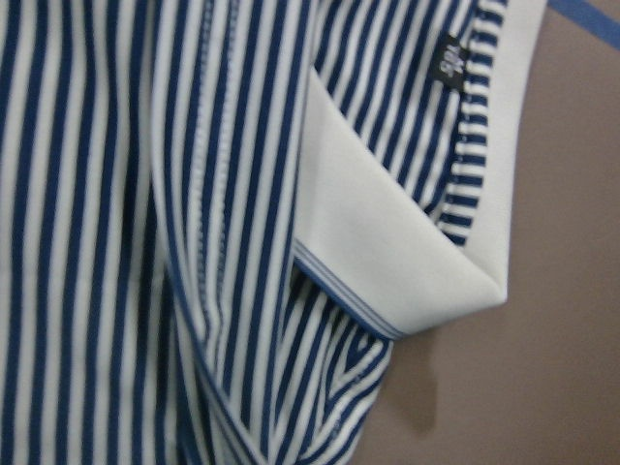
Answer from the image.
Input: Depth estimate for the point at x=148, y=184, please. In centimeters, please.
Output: 12.6 centimeters
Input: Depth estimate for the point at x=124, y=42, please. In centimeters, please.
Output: 11.6 centimeters
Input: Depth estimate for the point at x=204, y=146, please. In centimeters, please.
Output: 12.2 centimeters
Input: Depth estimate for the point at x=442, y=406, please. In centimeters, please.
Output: 16.8 centimeters
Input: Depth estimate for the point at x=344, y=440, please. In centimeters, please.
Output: 15.1 centimeters
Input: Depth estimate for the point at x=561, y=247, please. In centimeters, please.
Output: 18.2 centimeters
